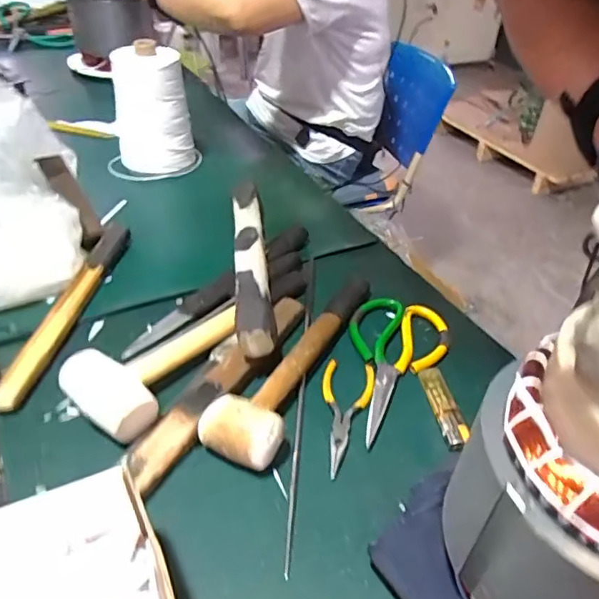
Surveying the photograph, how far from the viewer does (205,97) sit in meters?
1.011

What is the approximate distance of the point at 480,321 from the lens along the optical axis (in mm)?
1650

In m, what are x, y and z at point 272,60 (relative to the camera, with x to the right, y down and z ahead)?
(-0.060, -0.549, 1.207)

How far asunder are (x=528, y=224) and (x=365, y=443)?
2090 millimetres

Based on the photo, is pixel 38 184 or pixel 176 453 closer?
pixel 176 453

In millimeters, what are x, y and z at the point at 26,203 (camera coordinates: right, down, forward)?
(-306, -109, 617)

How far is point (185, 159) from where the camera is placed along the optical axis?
2.608 ft

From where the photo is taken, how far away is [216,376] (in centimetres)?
47.4

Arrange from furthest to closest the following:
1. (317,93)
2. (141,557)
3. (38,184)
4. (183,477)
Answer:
1. (317,93)
2. (38,184)
3. (183,477)
4. (141,557)

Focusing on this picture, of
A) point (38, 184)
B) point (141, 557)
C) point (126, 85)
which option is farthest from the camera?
point (126, 85)

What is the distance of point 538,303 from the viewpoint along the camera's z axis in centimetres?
167.5

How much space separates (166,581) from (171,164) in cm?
58.0

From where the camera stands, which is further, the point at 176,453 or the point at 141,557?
the point at 176,453

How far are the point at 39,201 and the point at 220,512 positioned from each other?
418 mm

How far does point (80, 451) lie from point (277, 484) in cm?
16.3

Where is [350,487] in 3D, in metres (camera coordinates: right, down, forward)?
(0.041, 0.150, 0.419)

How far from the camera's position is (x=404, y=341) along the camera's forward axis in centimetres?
54.6

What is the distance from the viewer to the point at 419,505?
0.386 metres

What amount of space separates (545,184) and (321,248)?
226.0cm

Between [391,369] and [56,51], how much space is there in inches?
45.61

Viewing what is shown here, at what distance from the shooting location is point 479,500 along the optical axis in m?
0.318

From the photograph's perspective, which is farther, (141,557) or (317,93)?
(317,93)

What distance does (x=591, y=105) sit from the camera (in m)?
0.296
